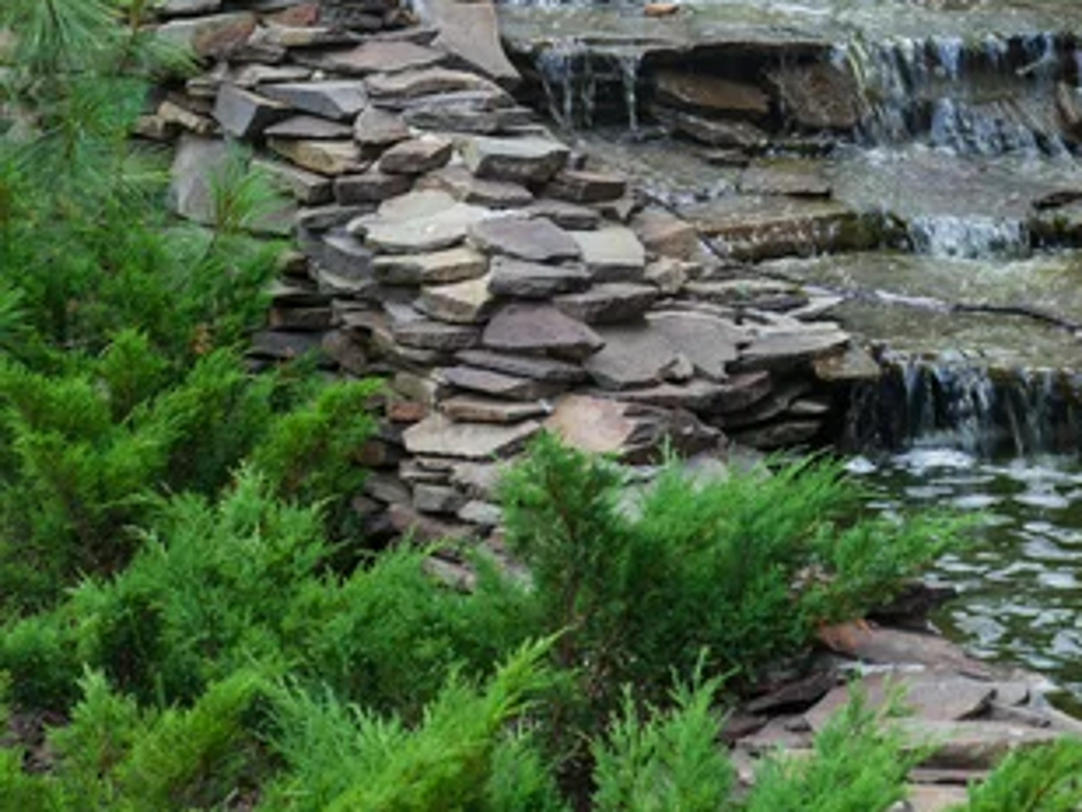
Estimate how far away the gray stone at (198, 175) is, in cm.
719.1
